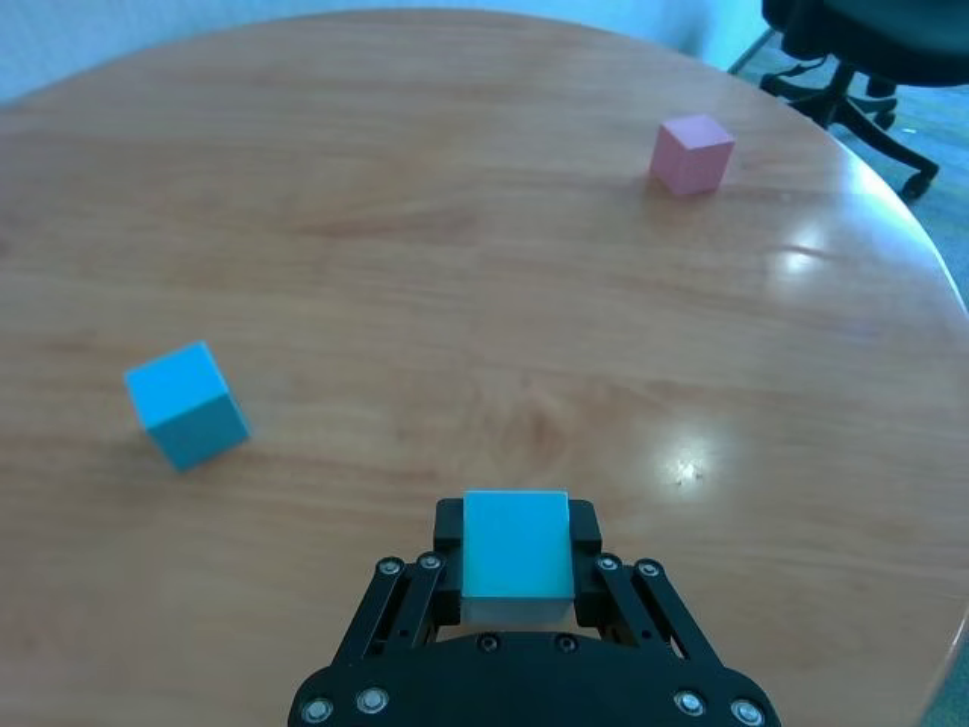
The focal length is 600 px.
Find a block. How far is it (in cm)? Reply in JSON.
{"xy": [186, 409], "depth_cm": 20.9}
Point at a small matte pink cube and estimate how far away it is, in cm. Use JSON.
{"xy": [691, 155], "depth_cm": 31.6}
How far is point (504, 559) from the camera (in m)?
0.156
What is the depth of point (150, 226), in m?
0.322
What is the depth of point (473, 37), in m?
0.469
